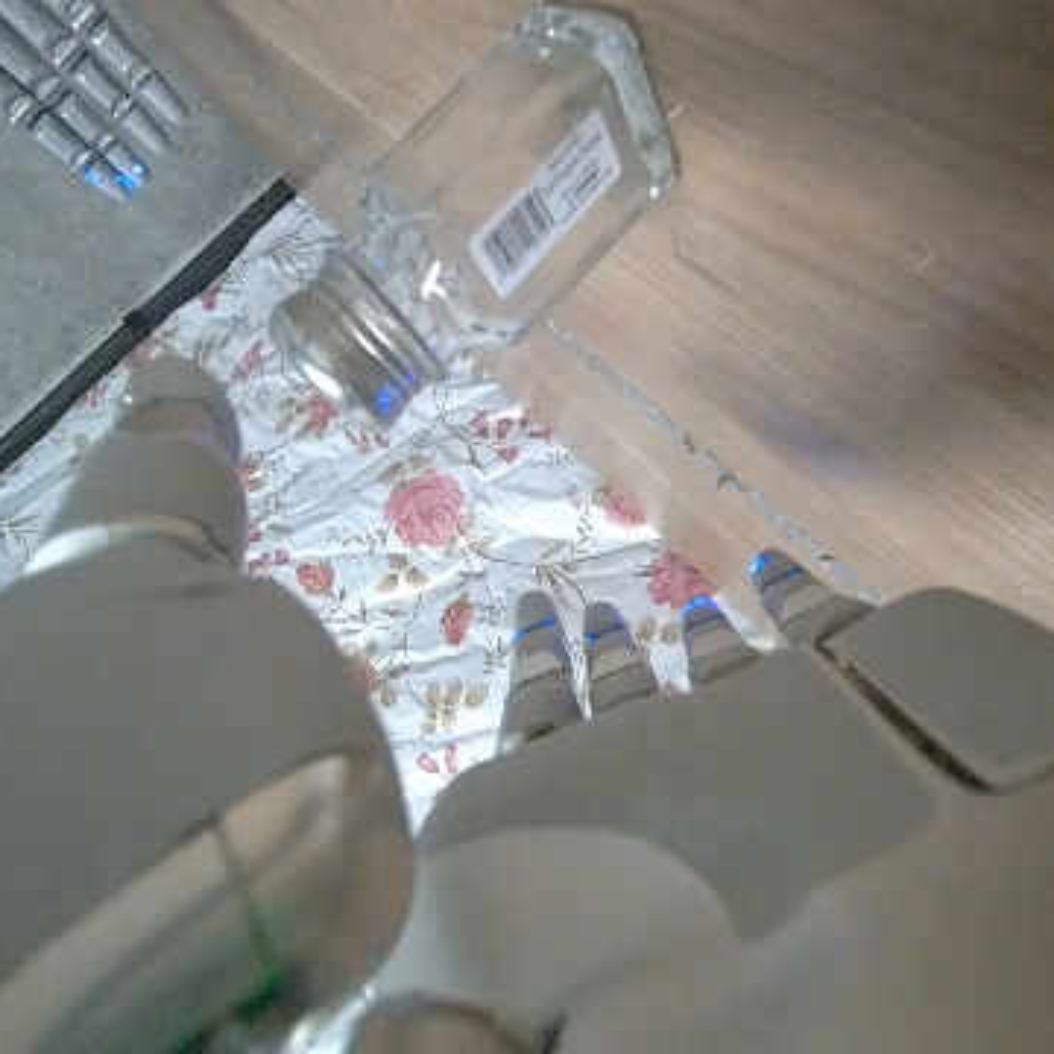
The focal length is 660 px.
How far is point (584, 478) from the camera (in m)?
0.622
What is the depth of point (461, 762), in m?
0.555
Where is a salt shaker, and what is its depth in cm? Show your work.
Position in the image: (528, 171)
Endpoints: (314, 385), (639, 59)
Size in the image = √((639 - 314)² + (385 - 59)²) = 460 px
True size ≈ 9.3 cm
Depth = focal length · true size / size in the image = 660 · 9.3 / 460 = 13.3 cm
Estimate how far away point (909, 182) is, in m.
0.115
